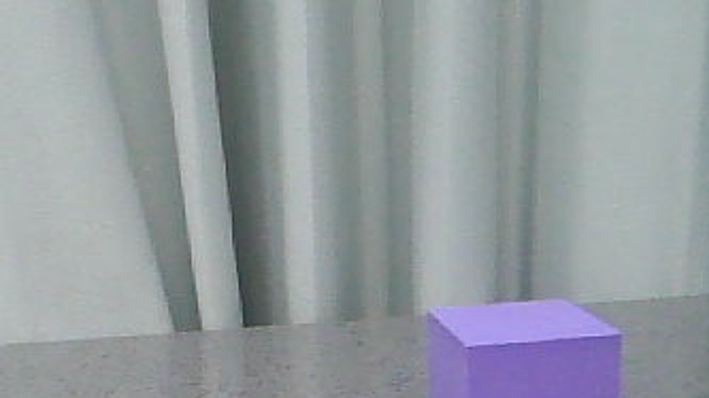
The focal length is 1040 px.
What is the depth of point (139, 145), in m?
0.666
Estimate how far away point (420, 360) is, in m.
0.581
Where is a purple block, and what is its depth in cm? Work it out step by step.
Location: (524, 377)
Opposite edges: (431, 397), (619, 389)
Size in pixels = √((619 − 431)² + (397 − 389)²) = 188 px
Physical size ≈ 7.8 cm
Depth = focal length × physical size ÷ size in pixels = 1040 × 7.8 ÷ 188 = 43.1 cm
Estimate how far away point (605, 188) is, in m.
0.670
